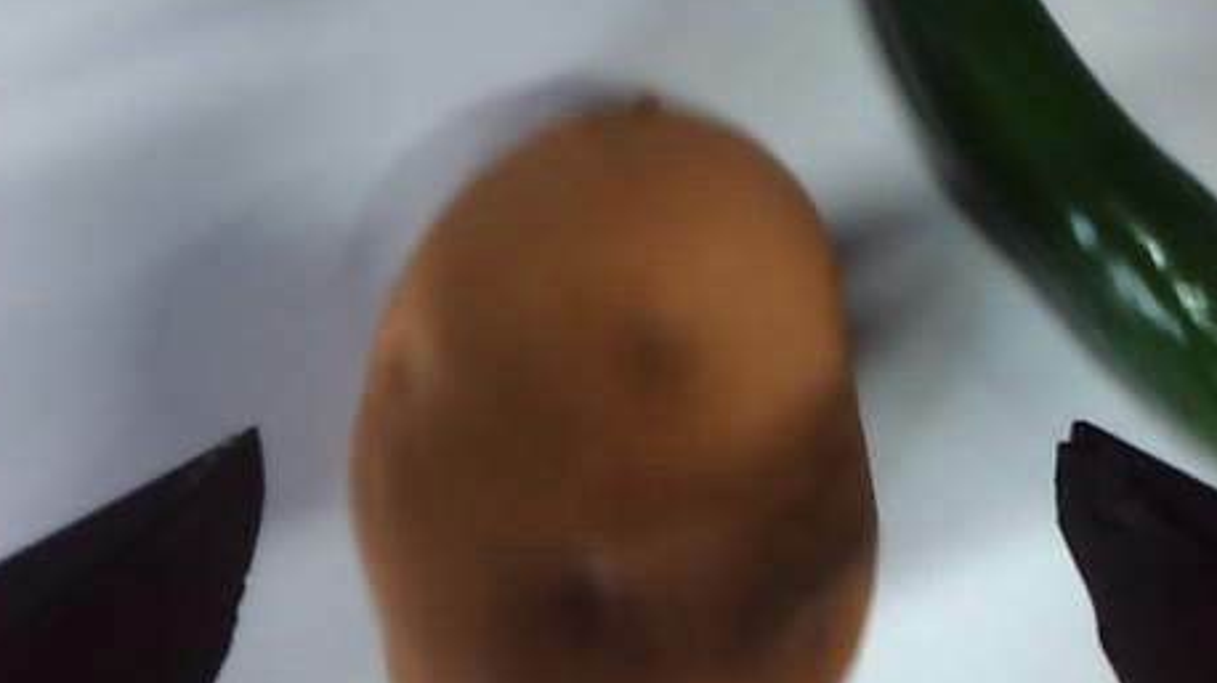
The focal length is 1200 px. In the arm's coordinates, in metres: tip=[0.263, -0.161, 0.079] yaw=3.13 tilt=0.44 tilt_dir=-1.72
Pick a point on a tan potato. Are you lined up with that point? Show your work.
Tan potato: pixel (612, 500)
Going straight down, the gripper lands at: (662, 463)
Offset right in the picture ≈ -0.006 m
Offset up in the picture ≈ -0.004 m
Picture right, in the arm's axes = (cos(yaw), sin(yaw)) = (cos(3.13), sin(3.13)) = (-1.000, 0.012)
Picture up, in the arm's axes = (-sin(yaw), cos(yaw)) = (-0.012, -1.000)
Move = offset right × picture right + offset up × picture up = -0.006 × (-1.000, 0.012) + (-0.004) × (-0.012, -1.000) = (0.006, 0.004) m
New position = tip + move = (0.263, -0.161) + (0.006, 0.004) = (0.269, -0.157) m
Distance to move = √(0.006² + 0.004²) = 0.007 m
Lined up (within 0.02 m)? 0.007 < 0.02, so yes
